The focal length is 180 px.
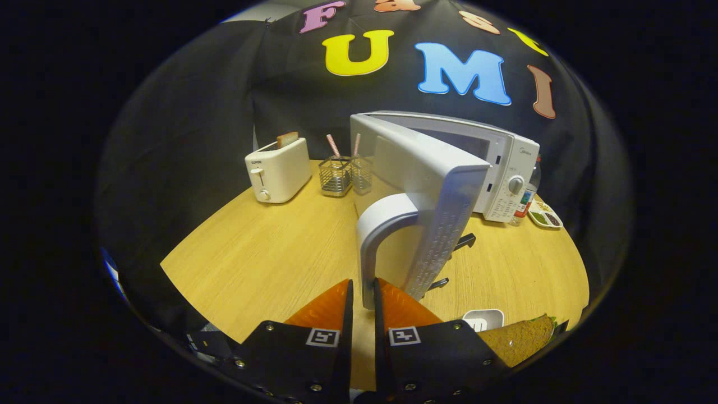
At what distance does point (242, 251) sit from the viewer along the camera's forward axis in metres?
0.32

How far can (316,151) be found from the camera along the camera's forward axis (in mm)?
785

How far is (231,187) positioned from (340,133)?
617 mm

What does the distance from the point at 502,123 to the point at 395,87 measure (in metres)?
0.43

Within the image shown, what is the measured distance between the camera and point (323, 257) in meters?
0.32

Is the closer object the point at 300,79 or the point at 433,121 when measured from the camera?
the point at 433,121

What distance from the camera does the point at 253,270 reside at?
0.935 feet

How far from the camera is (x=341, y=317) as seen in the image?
3.34 inches

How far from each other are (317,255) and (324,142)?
61.7cm

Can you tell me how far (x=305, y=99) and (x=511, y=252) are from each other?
37.06 inches

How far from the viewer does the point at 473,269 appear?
26.9cm

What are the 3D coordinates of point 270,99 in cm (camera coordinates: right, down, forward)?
(-46.2, -62.0, 65.5)

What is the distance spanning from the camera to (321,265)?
0.993ft

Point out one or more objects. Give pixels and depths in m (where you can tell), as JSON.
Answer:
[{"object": "small white square dish", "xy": [483, 320], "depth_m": 0.181}, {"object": "white toaster", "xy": [277, 168], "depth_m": 0.422}, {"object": "pale grey arched handle", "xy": [374, 235]}, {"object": "white boxy microwave", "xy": [505, 174], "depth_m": 0.288}, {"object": "wire-mesh holder", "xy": [336, 175]}, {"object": "light wooden tabletop", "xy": [263, 258], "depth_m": 0.312}]

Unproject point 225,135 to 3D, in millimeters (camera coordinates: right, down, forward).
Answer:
(-657, -400, 613)

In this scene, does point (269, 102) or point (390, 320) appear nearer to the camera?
point (390, 320)

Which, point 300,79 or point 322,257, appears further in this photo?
point 300,79

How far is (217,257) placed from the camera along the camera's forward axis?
0.30m
